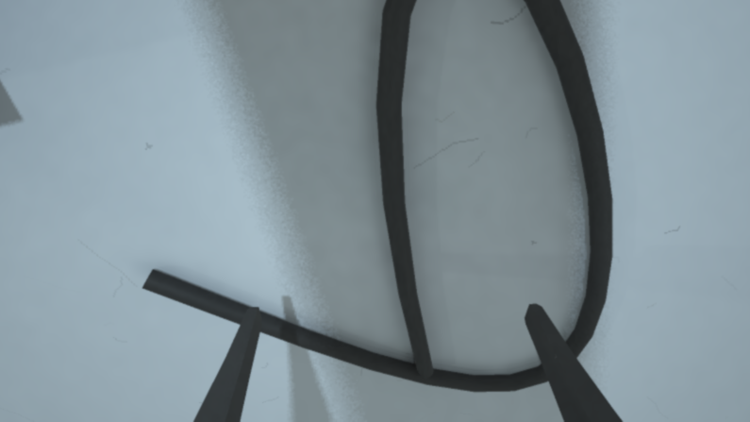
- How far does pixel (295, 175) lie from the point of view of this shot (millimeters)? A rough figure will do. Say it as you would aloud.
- one hundred fifteen millimetres
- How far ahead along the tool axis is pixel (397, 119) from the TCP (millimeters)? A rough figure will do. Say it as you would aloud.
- twenty-one millimetres
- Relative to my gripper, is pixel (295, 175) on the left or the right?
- left
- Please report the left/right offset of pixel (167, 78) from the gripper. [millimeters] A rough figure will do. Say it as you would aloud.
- left fifty-seven millimetres
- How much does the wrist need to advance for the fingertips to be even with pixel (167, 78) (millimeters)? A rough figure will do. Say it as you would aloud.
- twenty-six millimetres
